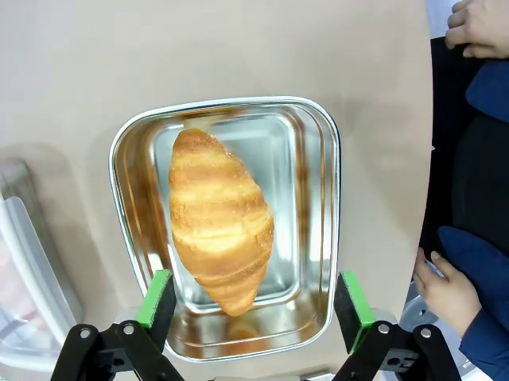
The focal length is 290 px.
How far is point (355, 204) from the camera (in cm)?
23.4
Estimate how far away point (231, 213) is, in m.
0.169
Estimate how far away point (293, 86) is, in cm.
19.5
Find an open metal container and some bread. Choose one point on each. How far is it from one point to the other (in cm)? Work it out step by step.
Open metal container: pixel (334, 199), depth ≈ 16.6 cm
Bread: pixel (219, 218), depth ≈ 16.7 cm
Difference in the image plane ≈ 6.9 cm
Depth difference = 16.7 - 16.6 = 0.1 cm
Distance = √(difference in the image plane² + depth difference²) = √(6.9² + 0.1²) = 6.9 cm
